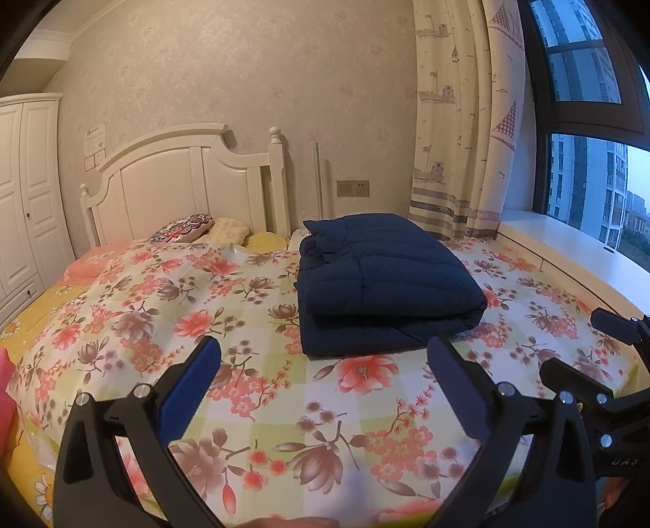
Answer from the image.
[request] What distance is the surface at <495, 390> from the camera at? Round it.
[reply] approximately 6 centimetres
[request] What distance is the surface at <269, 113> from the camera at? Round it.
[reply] approximately 108 centimetres
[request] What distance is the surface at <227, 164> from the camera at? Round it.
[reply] approximately 113 centimetres
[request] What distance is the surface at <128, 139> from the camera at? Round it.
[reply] approximately 102 centimetres
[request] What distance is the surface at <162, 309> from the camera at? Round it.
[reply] approximately 38 centimetres
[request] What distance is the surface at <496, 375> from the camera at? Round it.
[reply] approximately 24 centimetres
